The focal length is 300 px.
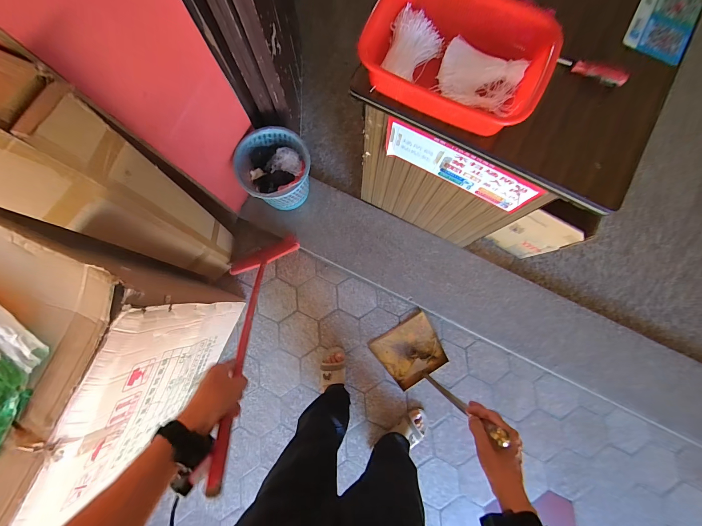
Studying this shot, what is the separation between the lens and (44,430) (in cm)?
57.3

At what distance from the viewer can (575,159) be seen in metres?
0.567

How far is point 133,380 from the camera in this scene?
0.710m

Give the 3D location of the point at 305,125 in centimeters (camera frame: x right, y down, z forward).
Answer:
(-20.9, -62.7, 136.2)

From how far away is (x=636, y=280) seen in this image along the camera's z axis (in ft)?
4.045

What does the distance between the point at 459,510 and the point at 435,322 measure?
0.724 m

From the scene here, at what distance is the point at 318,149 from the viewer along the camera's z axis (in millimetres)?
1338

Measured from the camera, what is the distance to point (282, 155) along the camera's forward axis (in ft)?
3.576

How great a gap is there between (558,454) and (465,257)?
86.8 centimetres

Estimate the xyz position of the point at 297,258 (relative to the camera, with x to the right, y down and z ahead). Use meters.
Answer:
(-0.235, -0.021, 1.302)

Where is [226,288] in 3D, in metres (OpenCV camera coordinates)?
(-0.540, 0.111, 1.296)

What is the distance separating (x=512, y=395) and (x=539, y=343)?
0.811 ft

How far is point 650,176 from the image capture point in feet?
4.143

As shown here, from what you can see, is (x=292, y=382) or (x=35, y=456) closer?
(x=35, y=456)

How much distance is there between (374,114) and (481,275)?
803mm

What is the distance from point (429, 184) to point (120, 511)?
90.2 cm

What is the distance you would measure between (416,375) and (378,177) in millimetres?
791

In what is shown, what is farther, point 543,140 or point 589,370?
point 589,370

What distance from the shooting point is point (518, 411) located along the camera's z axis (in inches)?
48.71

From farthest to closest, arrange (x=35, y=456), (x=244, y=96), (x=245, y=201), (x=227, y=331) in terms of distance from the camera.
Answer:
(x=245, y=201)
(x=227, y=331)
(x=244, y=96)
(x=35, y=456)

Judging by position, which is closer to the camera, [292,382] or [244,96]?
[244,96]

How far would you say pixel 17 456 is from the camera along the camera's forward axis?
58.3 centimetres

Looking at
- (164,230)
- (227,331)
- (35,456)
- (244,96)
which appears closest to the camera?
(35,456)
